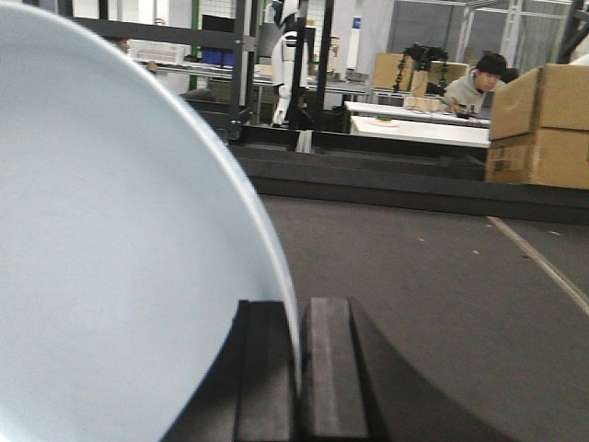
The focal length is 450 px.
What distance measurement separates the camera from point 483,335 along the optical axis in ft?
1.998

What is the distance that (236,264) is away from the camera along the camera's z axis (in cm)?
13.6

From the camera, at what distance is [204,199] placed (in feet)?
0.435

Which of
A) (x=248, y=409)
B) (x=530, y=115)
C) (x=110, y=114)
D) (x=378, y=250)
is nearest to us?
(x=248, y=409)

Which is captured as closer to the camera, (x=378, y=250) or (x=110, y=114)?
(x=110, y=114)

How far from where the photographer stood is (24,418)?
147 mm

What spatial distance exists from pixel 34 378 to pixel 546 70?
110.8 centimetres

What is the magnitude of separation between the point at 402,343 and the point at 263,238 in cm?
52.6

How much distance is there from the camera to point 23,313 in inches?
6.03

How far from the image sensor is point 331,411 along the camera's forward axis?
0.075m

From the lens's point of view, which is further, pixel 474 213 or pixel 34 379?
pixel 474 213

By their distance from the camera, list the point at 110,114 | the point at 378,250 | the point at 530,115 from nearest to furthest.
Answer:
1. the point at 110,114
2. the point at 378,250
3. the point at 530,115

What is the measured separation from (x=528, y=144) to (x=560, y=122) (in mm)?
73

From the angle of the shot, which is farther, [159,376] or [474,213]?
[474,213]

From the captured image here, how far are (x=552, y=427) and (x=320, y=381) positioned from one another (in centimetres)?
49.3

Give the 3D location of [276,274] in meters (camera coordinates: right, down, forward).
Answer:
(-0.004, 0.016, 0.107)

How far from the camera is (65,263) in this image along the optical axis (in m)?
0.157

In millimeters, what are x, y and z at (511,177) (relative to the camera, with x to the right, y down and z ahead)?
(514, -68, 1085)

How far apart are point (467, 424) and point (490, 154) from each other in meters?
1.261

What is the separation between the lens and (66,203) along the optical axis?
0.498ft

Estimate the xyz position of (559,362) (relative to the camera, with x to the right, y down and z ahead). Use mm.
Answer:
(323, 191, 560)

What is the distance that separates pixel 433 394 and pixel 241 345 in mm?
36

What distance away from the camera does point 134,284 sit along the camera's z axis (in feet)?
0.502
